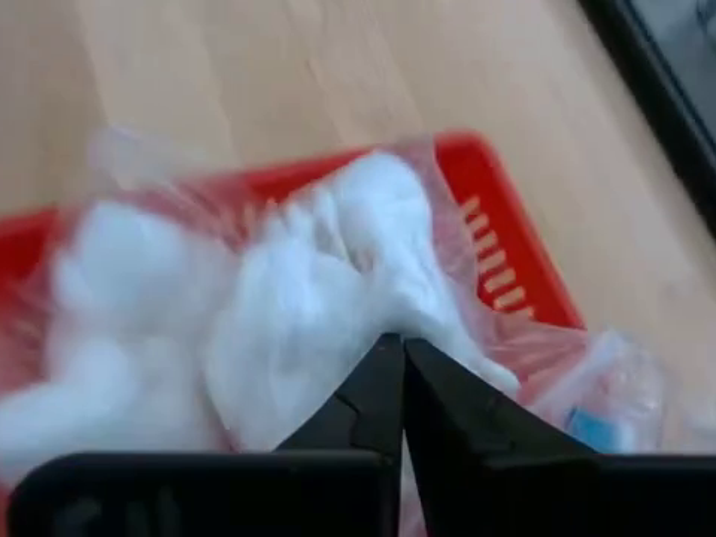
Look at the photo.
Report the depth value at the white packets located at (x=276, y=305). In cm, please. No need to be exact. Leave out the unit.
11
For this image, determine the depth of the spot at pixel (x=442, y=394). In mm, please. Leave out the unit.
75
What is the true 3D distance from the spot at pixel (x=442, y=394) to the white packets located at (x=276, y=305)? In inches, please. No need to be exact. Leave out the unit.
2
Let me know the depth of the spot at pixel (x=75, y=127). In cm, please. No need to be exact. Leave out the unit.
18
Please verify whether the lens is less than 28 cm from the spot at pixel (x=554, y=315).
Yep.
